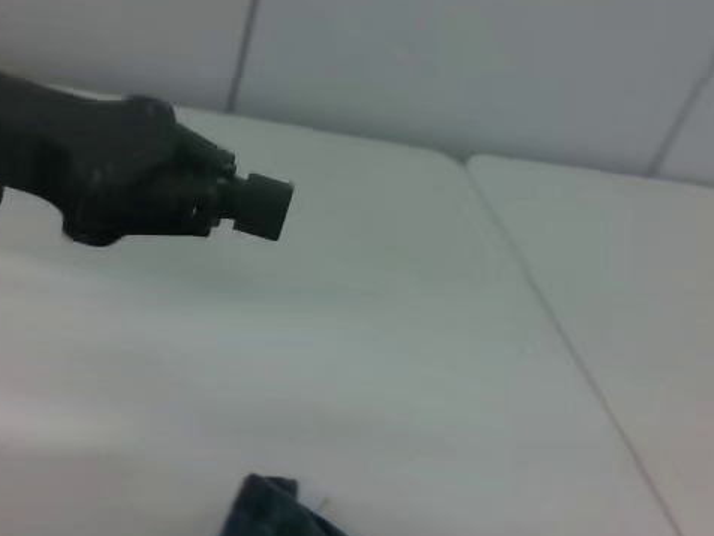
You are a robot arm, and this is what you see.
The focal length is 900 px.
Question: The surface at (626, 325) vs the surface at (309, 352): is the first one farther from the camera? Return a boolean.
Answer: true

Question: How far into the scene is the surface at (407, 201), counting from the camera in mm? Leave out the unit.
Answer: 644

Question: For the log: distance between the surface at (195, 467) and the surface at (392, 428) in mm? Leave out the unit.
Answer: 106

Question: Tell me how far into the scene the surface at (195, 467) sits, measured from the camera. In mm, please. Leave out the unit.
Answer: 406

Question: Can you tell how far the surface at (324, 360) is from the camera in mm? Leave out the unit.
Answer: 487

